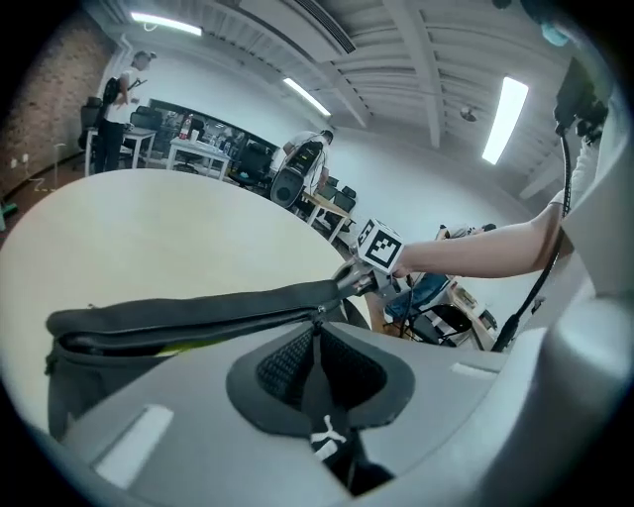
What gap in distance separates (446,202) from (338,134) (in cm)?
322.8

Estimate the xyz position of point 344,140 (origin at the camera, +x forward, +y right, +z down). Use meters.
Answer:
(3.380, 0.686, -2.937)

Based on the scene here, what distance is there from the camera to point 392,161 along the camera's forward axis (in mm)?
2713

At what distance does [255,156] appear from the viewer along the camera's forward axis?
8.397 feet

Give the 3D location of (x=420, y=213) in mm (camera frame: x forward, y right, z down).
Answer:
(2478, 1951, -719)

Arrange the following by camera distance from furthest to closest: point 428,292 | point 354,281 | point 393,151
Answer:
point 393,151 → point 428,292 → point 354,281

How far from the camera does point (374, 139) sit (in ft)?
9.448

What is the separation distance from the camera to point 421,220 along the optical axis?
2468 millimetres

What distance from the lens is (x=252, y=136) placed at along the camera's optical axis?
10.395ft

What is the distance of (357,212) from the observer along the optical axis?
10.767ft

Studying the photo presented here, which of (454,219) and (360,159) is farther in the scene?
(360,159)

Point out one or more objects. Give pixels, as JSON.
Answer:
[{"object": "bag", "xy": [188, 318]}, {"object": "slider", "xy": [320, 313]}]

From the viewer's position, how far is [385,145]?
2.752 metres

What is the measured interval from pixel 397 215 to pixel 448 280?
173.0cm

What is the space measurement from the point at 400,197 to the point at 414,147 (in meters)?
1.147

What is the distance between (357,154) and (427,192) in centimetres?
186.4

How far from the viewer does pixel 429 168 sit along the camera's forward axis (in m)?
2.275

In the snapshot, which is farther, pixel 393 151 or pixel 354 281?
pixel 393 151
